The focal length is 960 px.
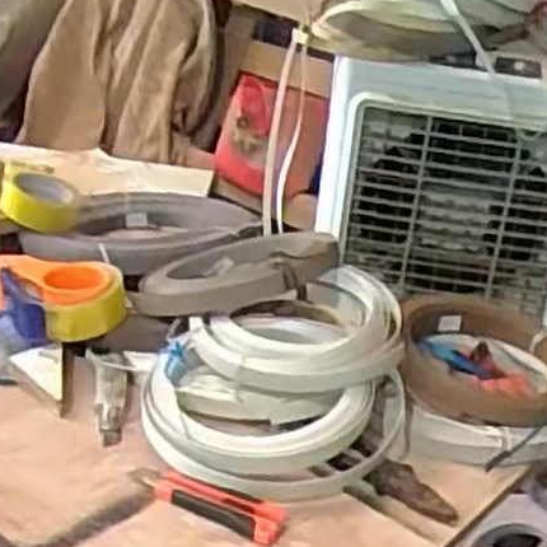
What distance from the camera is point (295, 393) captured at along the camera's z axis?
91.4 centimetres

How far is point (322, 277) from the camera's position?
1.032 meters

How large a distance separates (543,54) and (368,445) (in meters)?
1.068

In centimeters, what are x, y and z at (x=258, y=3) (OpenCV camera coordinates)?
(-3.7, -72.1, 258.7)

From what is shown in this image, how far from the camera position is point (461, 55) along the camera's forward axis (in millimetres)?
1696

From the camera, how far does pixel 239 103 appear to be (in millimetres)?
2476

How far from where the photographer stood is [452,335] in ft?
3.506

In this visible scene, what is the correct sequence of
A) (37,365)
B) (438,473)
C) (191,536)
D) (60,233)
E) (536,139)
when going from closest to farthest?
1. (191,536)
2. (438,473)
3. (37,365)
4. (60,233)
5. (536,139)

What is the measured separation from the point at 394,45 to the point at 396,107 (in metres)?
0.111

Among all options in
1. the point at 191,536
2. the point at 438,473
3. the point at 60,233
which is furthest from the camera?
the point at 60,233

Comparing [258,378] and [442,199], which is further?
[442,199]

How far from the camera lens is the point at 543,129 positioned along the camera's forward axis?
1.688 metres

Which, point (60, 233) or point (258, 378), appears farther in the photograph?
point (60, 233)

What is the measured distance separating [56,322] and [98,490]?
0.232m

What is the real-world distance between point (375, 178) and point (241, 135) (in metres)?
0.663

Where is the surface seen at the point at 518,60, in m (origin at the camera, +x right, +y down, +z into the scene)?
(0.444, -0.386, 1.717)

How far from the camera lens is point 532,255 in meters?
1.797

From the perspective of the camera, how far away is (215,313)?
38.60 inches

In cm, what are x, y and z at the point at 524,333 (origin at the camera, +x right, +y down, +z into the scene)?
(28.1, 6.7, 105.1)

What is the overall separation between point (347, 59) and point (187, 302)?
35.85 inches

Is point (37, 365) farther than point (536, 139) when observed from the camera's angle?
No

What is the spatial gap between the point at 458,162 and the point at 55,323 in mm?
984

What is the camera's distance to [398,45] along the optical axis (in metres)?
1.736
